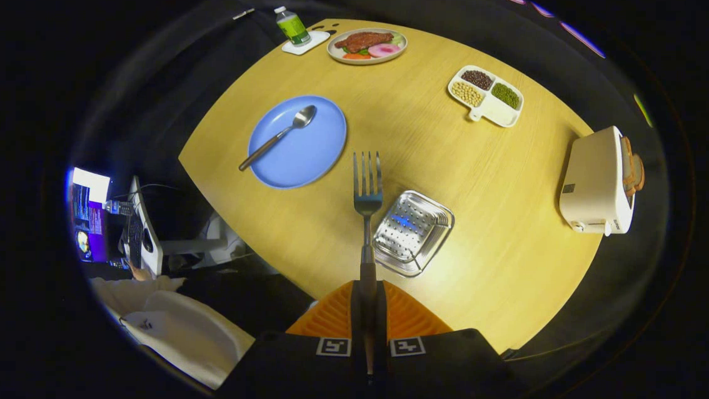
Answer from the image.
quick check: the spot at 255,236 or the spot at 479,277 closer to cam? -> That would be the spot at 479,277.
I'd like the distance from the camera to the spot at 497,245. (Unit: mm) -> Estimated at 274 millimetres.
how far away is the spot at 196,212 from the camera in this shot
(Unit: mm) -> It's roughly 1177 millimetres from the lens.
Roughly how far is the plate seen at 306,158 from the spot at 255,236 in the actual scene in mm? -> It comes to 199 millimetres.
Say the depth of the plate seen at 306,158. (Unit: mm) -> It's about 361 millimetres away.
How far is the spot at 197,182 from where the picture was taken in mm? -> It's roughly 428 millimetres from the lens.
Calculate the distance from the spot at 197,182 to the spot at 287,161. (Unit: mm) -> About 301 millimetres, straight-line.
How do the spot at 471,308 and the spot at 287,161 compare, which is closer to the camera? -> It's the spot at 471,308.
